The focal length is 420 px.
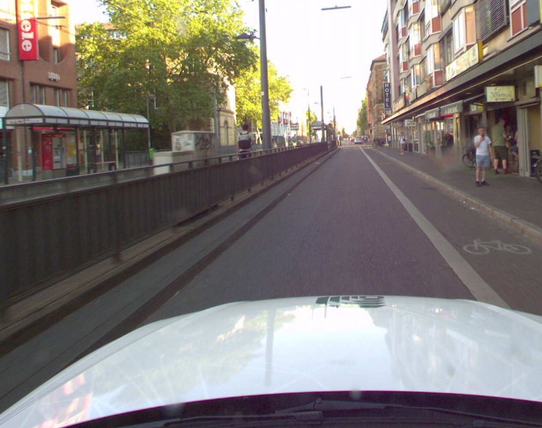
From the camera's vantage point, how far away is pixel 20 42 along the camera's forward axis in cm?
2990

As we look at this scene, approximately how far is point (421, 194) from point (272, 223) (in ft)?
15.6

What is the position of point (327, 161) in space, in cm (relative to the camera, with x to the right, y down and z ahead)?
(355, -310, 2530)

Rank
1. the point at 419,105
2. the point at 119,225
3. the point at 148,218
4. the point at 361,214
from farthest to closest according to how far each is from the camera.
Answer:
the point at 419,105, the point at 361,214, the point at 148,218, the point at 119,225

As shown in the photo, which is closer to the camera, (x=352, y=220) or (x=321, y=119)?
(x=352, y=220)

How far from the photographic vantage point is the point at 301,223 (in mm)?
7730

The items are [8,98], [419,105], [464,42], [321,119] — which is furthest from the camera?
[321,119]

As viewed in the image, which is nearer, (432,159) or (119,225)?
(119,225)

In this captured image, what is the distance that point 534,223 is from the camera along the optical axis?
6057 millimetres

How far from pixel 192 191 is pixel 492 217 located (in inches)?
210

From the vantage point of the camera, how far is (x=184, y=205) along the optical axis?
6.60 meters

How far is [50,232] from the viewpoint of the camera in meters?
3.95

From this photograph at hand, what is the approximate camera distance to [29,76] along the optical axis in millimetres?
31500

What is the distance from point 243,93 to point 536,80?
65.4m

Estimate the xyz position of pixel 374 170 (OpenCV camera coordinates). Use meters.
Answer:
(4.67, -1.84, 18.10)

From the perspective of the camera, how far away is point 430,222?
7.14m

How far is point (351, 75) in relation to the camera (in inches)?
1903

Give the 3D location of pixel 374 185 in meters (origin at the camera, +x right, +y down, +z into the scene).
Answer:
(3.33, -0.86, 12.90)

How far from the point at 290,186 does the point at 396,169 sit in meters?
8.25

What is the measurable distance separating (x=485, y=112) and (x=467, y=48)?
3.09 m

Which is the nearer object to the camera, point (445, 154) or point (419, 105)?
point (445, 154)

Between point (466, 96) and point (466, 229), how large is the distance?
412 inches

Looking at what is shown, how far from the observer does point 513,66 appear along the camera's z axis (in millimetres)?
11192
